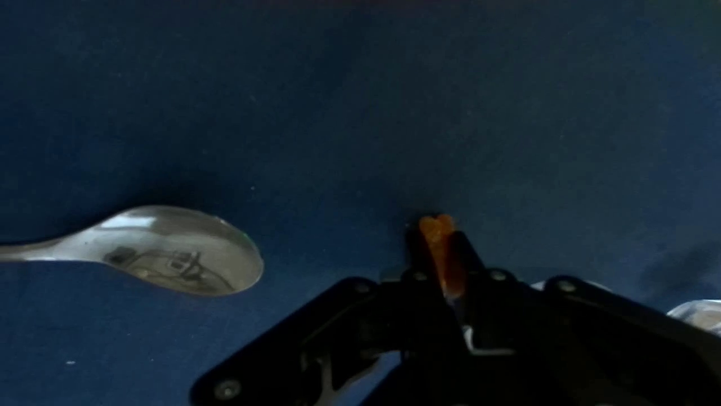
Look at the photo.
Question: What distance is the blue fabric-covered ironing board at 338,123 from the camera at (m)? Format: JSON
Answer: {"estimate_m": 0.138}

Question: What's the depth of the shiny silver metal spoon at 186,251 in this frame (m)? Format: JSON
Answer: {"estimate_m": 0.140}

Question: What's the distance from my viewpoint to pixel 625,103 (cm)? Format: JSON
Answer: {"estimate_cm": 16.6}

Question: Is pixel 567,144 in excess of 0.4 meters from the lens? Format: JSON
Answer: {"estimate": false}

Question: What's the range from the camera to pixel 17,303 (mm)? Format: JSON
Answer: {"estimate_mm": 141}

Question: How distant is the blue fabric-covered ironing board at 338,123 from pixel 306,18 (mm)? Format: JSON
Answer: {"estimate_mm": 34}

